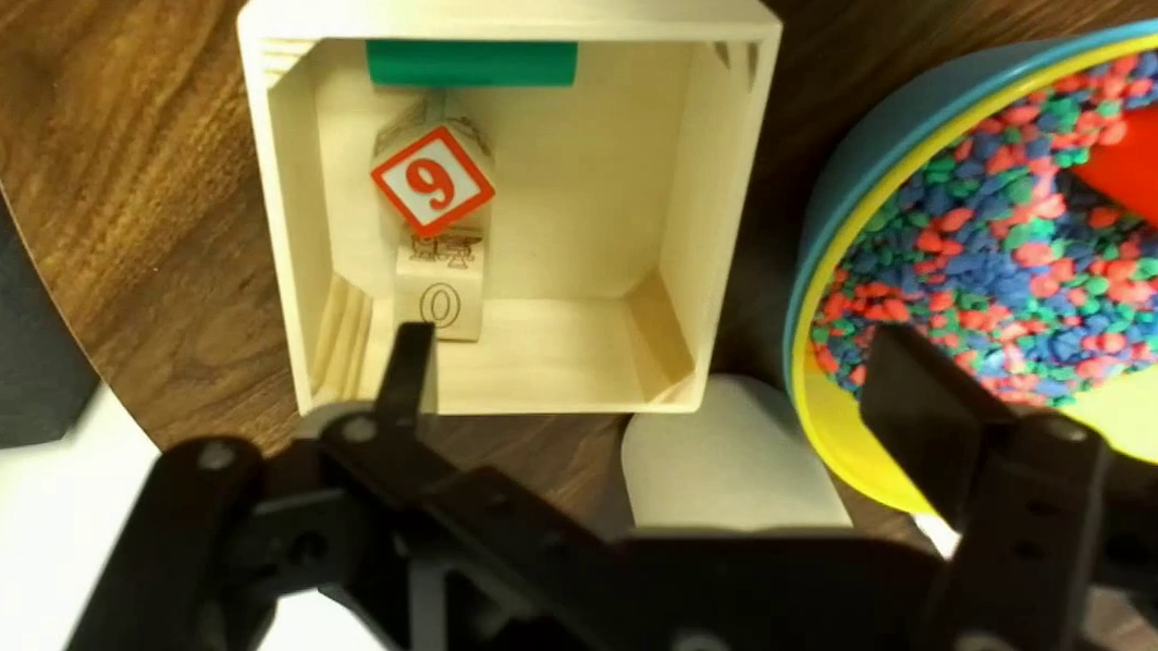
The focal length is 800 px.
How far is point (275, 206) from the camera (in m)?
0.21
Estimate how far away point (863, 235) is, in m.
0.26
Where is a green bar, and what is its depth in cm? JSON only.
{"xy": [469, 62], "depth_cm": 23.2}
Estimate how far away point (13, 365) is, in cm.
96.9
